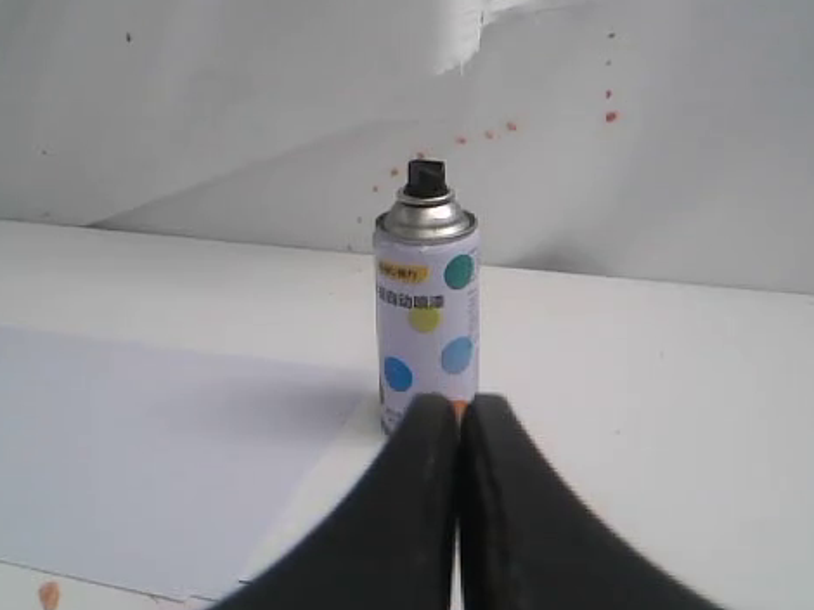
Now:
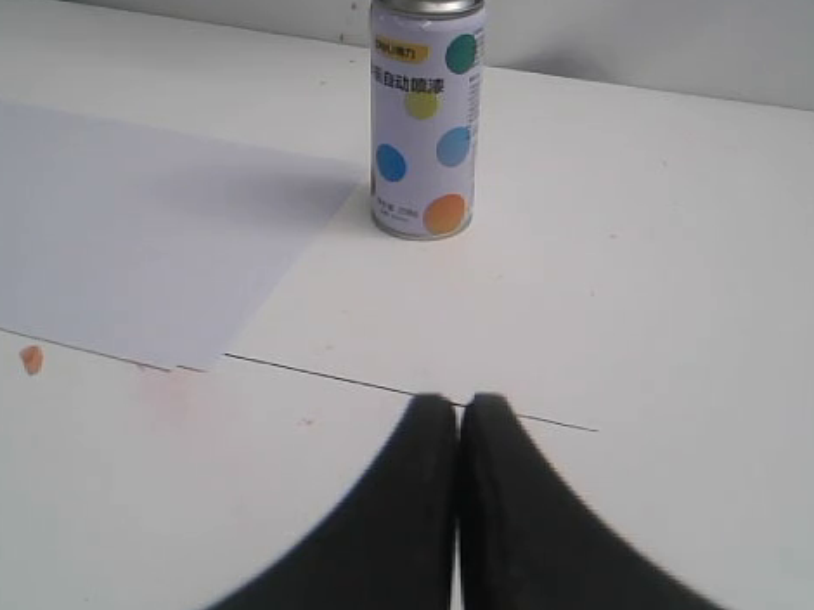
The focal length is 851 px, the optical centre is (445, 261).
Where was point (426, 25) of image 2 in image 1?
[425, 249]
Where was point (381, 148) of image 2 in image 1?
[388, 360]
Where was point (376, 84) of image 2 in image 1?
[381, 302]
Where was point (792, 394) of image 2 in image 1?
[810, 595]
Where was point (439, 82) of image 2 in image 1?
[439, 298]
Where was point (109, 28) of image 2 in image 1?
[132, 251]
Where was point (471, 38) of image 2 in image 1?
[467, 258]
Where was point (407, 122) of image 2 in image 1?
[411, 335]
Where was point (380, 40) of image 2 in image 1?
[383, 264]
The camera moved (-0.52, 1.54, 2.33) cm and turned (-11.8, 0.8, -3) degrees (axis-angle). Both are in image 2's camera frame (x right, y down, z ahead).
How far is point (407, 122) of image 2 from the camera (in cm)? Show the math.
Match in image 1: (411, 335)
Lens distortion: small
With the camera's turn undone = (411, 335) rotated by (11.8, -0.8, 3) degrees = (400, 157)
Parallax in y = 157 - 122 = 35 px
Pixels from centre = 157 - 261 = -104 px
Depth = (focal length * move down - pixels from centre * move ahead) / parallax = (851 * 1.54 - (-104) * 2.33) / 35 = (1310.54 - (-242.32)) / 35 = 1552.86 / 35 = 44.4 cm
